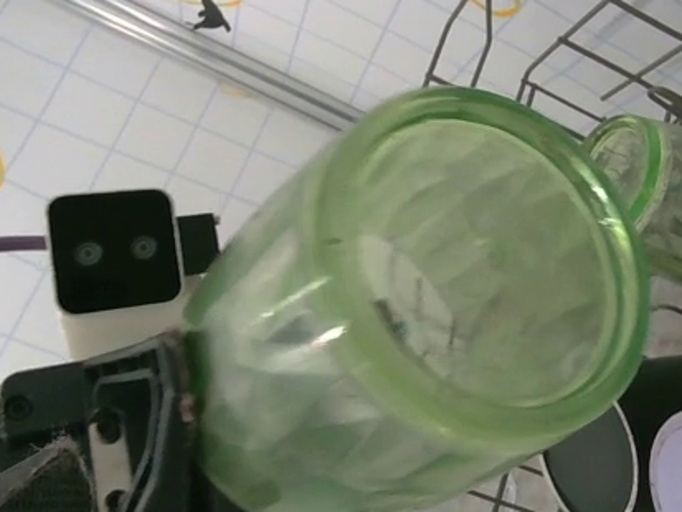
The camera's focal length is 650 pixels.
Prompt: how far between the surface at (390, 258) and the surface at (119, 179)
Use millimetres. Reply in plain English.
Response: Measured point to point, the surface at (390, 258) and the surface at (119, 179) are 759 mm apart.

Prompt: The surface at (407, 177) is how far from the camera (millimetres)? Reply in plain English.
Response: The range from the camera to the surface at (407, 177) is 105 mm.

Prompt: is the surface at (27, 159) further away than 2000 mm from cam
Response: No

